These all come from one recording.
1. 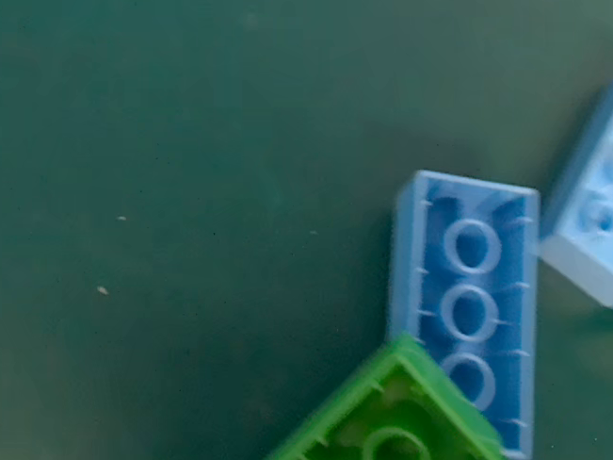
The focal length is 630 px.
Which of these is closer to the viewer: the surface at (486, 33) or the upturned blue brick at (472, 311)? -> the upturned blue brick at (472, 311)
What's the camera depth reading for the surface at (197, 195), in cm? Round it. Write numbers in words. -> seventeen centimetres
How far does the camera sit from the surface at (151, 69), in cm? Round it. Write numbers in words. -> eighteen centimetres
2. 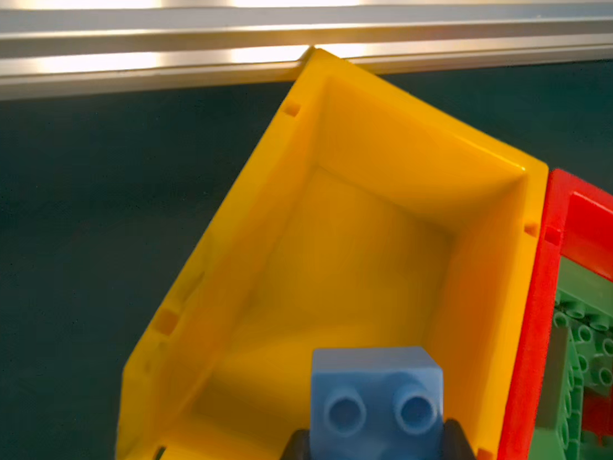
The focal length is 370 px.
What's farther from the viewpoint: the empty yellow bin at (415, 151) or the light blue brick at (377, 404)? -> the empty yellow bin
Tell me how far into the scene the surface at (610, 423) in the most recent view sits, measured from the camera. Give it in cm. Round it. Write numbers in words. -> nineteen centimetres
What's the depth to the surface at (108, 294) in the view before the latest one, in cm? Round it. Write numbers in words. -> sixteen centimetres
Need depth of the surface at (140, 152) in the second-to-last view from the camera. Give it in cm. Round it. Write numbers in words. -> seventeen centimetres
